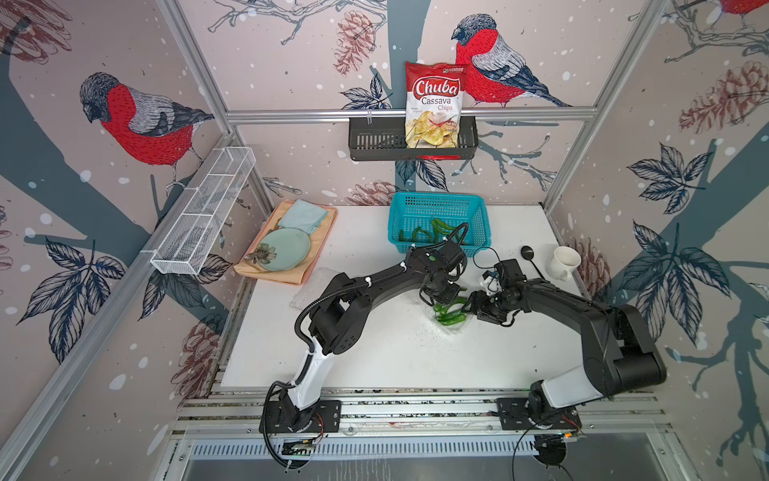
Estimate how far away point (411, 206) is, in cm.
116.3
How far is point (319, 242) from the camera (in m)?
1.104
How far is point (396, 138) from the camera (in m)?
1.063
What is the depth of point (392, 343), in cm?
87.7
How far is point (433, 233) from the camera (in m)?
1.131
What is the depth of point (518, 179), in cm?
118.0
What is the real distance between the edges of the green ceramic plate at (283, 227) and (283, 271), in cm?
19.2
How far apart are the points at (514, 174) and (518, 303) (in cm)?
63.5
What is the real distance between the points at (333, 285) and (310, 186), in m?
0.747
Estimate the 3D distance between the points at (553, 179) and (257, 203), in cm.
120.2
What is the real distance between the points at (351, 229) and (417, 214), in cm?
27.4
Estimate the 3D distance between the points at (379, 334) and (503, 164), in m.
0.780
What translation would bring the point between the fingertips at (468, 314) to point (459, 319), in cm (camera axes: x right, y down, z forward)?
-3.4, 1.2, -1.8
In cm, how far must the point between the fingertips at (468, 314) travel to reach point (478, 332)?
6.0
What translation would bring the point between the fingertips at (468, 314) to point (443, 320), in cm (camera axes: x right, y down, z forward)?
-8.0, 1.6, -0.9
